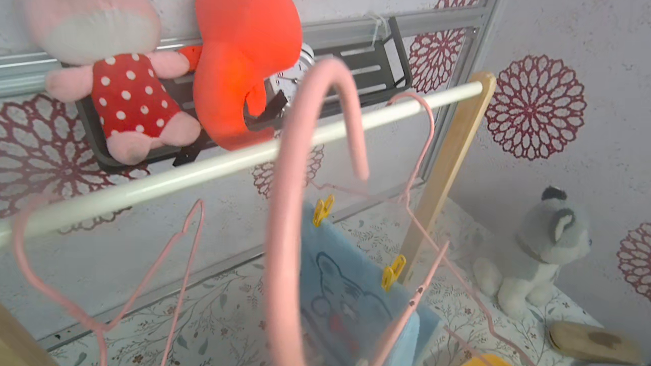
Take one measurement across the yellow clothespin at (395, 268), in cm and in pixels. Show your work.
Actual span ≈ 4.8 cm
Edges: (382, 286), (404, 256)
Apparent span = sqrt((404 - 382)^2 + (286 - 256)^2) = 37 px
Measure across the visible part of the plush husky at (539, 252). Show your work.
Actual span ≈ 22.2 cm
Edges: (496, 297), (582, 209)
Apparent span = sqrt((582 - 496)^2 + (297 - 209)^2) = 123 px
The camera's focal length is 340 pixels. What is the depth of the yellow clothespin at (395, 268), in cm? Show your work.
Distance from the camera = focal length * actual span / apparent span = 340 * 4.8 / 37 = 44.1 cm
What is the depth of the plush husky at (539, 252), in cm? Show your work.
Distance from the camera = focal length * actual span / apparent span = 340 * 22.2 / 123 = 61.4 cm
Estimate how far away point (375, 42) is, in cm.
58.3
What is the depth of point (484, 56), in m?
0.779
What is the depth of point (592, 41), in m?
0.611
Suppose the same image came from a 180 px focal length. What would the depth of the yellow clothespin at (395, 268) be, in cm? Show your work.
Distance from the camera = focal length * actual span / apparent span = 180 * 4.8 / 37 = 23.4 cm
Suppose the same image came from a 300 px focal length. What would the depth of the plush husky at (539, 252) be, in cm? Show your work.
Distance from the camera = focal length * actual span / apparent span = 300 * 22.2 / 123 = 54.1 cm
